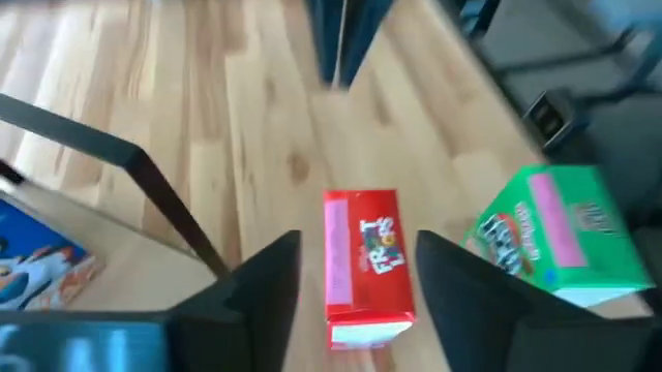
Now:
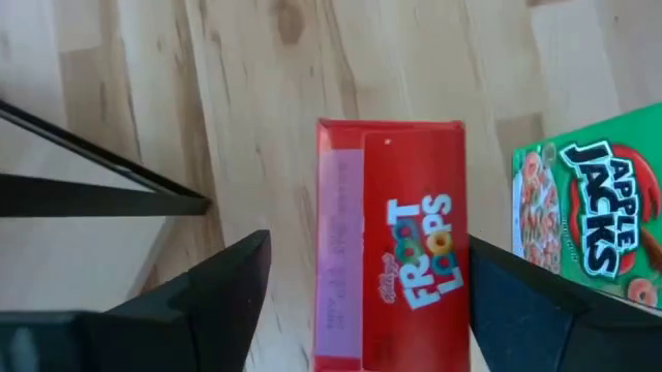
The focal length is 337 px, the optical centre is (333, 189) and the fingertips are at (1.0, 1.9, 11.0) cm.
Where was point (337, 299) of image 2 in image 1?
[337, 271]
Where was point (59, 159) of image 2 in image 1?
[143, 245]
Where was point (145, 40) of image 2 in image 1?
[204, 181]
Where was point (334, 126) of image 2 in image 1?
[332, 192]
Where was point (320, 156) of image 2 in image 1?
[326, 202]
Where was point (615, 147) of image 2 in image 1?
[499, 215]
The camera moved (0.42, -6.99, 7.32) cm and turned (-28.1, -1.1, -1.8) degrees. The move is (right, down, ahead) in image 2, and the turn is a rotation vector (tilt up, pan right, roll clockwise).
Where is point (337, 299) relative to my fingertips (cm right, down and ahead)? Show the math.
In image 1: (337, 271)
Lens distortion: small
With the camera's turn undone = (337, 271) rotated by (28.1, 1.1, 1.8) degrees = (344, 103)
Disparity in y = 103 - 299 = -196 px
Pixels from centre = 103 - 189 = -86 px
Depth = (focal length · move down - pixels from centre · move ahead) / disparity = (337 · (-6.99) - (-86) · 7.32) / (-196) = (-2355.63 - (-629.52)) / (-196) = -1726.11 / (-196) = 8.8 cm
Right of the camera = (x - centre x) · depth / focal length = (337 - 333) · 8.8 / 337 = 0.1 cm
Down from the camera = (y - centre y) · depth / focal length = (299 - 189) · 8.8 / 337 = 2.9 cm
From the fingertips = (right, down, depth) - fingertips = (0.1, 2.9, 8.8) - (1.0, 1.9, 11.0) = (-0.9, 1.0, -2.2) cm
Would the fingertips close on that exact spot? yes
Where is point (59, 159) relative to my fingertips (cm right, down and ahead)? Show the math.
In image 1: (143, 245)
Lens distortion: small
With the camera's turn undone = (143, 245) rotated by (28.1, 1.1, 1.8) degrees = (144, 69)
Disparity in y = 69 - 159 = -90 px
Pixels from centre = 69 - 189 = -120 px
Depth = (focal length · move down - pixels from centre · move ahead) / disparity = (337 · (-6.99) - (-120) · 7.32) / (-90) = (-2355.63 - (-878.4)) / (-90) = -1477.23 / (-90) = 16.4 cm
Right of the camera ≈ -13.5 cm
Down from the camera ≈ -1.5 cm
From the fingertips = (right, down, depth) - fingertips = (-13.5, -1.5, 16.4) - (1.0, 1.9, 11.0) = (-14.5, -3.4, 5.4) cm
Would the fingertips close on that exact spot? no
